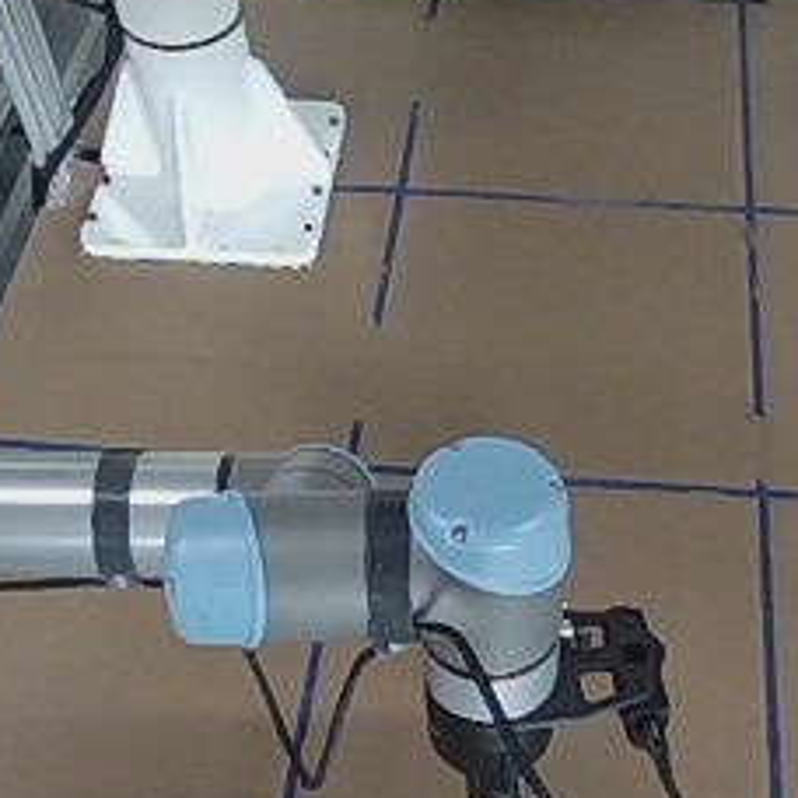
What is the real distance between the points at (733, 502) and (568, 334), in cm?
26.6
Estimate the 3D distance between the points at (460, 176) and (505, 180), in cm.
5.3
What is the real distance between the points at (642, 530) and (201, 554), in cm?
66.3
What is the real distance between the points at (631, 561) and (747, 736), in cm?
19.7
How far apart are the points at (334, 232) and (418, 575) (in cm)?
91.3
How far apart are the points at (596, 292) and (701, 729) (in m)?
0.521
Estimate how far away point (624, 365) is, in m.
1.336
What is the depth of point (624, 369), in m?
1.333
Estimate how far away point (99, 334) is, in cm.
135.6
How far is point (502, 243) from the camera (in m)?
1.436
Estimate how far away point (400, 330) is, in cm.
135.8
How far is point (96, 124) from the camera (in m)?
1.423
